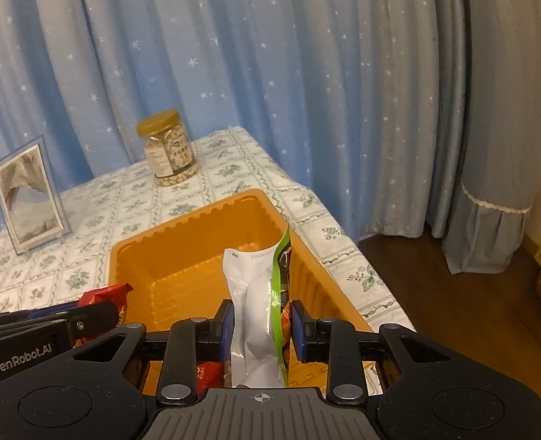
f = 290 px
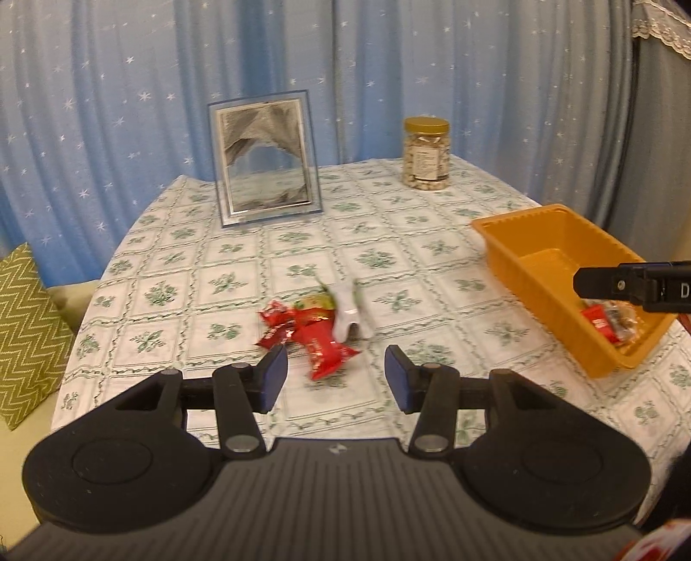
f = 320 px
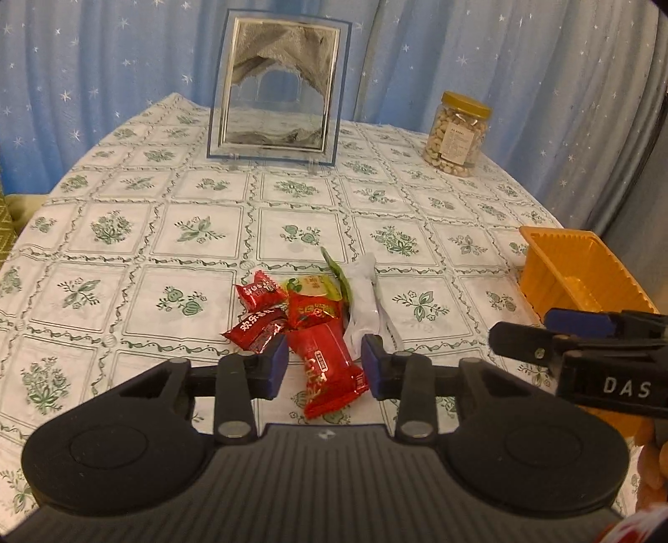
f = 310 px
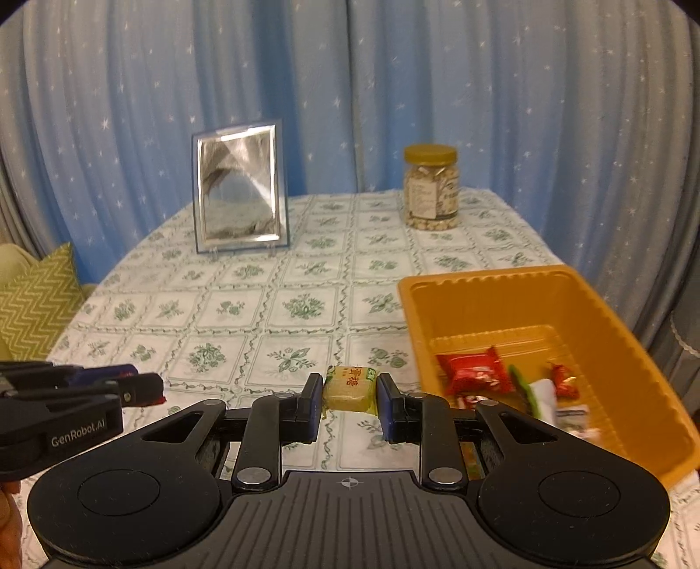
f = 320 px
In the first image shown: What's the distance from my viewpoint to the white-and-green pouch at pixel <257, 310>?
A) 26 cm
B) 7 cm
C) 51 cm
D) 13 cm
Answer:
D
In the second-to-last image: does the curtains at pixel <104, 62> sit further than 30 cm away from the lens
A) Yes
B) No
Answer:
A
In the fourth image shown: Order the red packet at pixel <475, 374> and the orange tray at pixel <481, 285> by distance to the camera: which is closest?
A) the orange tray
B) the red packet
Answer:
B
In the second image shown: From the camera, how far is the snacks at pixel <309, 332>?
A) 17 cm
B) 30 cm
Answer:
B
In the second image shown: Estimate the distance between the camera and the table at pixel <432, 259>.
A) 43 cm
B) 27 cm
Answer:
A
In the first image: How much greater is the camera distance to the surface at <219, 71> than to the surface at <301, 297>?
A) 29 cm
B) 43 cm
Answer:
B
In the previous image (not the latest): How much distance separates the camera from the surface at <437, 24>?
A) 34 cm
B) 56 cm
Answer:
B
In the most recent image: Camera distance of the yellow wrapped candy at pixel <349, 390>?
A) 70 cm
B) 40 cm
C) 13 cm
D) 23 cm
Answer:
C
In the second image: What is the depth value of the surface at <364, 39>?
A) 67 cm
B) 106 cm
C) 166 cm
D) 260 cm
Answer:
A
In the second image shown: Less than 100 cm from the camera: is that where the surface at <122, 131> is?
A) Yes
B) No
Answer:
A
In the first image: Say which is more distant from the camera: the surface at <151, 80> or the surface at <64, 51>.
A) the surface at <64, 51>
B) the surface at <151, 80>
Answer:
B
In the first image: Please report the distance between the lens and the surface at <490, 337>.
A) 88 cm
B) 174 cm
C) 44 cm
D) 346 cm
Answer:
A
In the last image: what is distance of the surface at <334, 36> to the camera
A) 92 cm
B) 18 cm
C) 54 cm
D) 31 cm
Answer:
C
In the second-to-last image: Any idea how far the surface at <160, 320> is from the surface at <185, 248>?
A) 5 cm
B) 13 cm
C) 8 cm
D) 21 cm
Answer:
C
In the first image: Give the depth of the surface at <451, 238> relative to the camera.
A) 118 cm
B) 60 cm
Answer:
A
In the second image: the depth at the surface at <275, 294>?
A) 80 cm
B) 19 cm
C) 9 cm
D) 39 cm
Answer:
D
